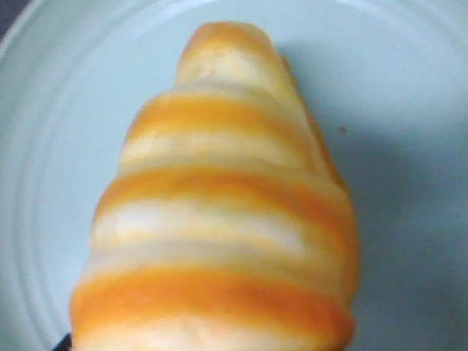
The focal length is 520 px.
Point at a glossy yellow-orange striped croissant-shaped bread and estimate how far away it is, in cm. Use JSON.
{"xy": [211, 319], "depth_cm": 8.5}
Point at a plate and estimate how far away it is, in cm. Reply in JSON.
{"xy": [410, 72], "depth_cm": 16.2}
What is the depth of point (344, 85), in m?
0.17
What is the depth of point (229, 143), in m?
0.10
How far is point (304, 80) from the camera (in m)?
0.18
